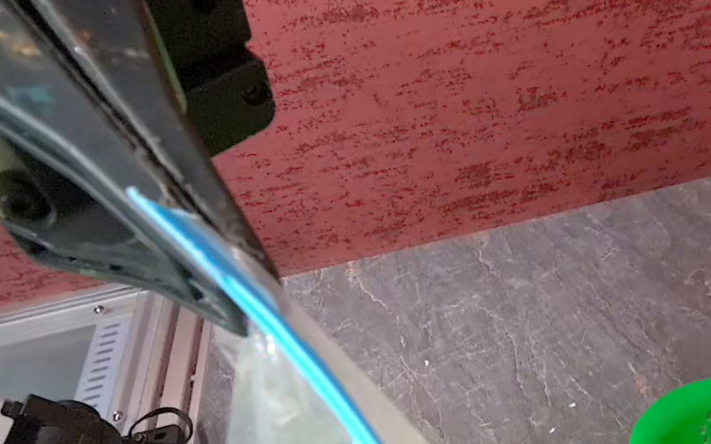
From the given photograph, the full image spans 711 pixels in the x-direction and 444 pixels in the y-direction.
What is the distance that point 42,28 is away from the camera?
11.6 cm

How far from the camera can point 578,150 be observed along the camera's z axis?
2.112 ft

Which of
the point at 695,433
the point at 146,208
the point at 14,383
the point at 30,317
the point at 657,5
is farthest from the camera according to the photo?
the point at 30,317

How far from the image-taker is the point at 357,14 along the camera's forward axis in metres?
0.565

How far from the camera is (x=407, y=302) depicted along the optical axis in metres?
0.600

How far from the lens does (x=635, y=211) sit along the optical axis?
59.7cm

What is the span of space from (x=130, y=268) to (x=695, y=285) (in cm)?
52.8

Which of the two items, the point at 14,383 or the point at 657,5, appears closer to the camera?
the point at 657,5

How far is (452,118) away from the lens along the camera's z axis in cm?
62.2

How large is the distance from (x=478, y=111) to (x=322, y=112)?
0.519 ft

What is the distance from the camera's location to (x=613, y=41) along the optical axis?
0.571 metres

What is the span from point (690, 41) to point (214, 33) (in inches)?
22.28

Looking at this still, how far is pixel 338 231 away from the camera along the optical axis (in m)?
0.708

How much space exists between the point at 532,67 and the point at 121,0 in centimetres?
53.1

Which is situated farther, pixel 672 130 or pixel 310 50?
pixel 672 130

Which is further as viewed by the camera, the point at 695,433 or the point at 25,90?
the point at 695,433

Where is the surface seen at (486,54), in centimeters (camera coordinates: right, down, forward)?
(13.3, -15.2, 58.1)

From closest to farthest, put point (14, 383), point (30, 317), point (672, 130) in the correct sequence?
point (672, 130) → point (14, 383) → point (30, 317)

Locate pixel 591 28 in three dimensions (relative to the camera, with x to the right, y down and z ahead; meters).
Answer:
(0.235, -0.179, 0.565)

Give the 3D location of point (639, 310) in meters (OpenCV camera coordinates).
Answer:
(0.272, 0.076, 0.503)

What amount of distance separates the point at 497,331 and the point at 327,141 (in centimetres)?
25.5

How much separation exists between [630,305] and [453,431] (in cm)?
20.9

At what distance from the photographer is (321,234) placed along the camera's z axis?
710 mm
